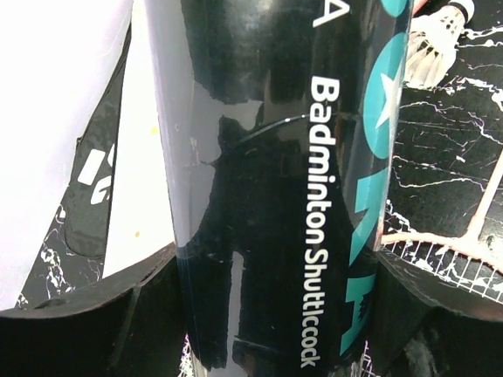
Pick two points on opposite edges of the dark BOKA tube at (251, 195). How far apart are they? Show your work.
Actual size ≈ 6.1 cm
Edges: (169, 195), (386, 195)
Apparent size = 386 - 169 = 217 px
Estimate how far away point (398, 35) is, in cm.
7.8
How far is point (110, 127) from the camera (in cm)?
57.5
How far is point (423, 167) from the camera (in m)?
0.315
